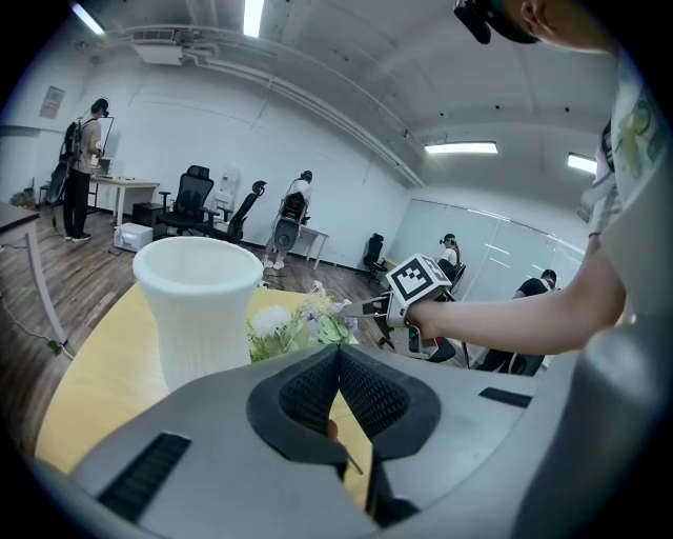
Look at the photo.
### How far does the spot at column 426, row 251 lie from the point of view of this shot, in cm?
approximately 364.7 cm

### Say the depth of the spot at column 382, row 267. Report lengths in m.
approximately 4.250 m

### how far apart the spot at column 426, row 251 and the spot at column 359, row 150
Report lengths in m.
approximately 2.917 m

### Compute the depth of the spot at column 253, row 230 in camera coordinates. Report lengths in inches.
approximately 116.3 in

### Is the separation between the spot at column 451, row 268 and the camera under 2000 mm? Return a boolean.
true

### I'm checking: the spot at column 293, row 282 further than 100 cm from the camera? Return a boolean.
true

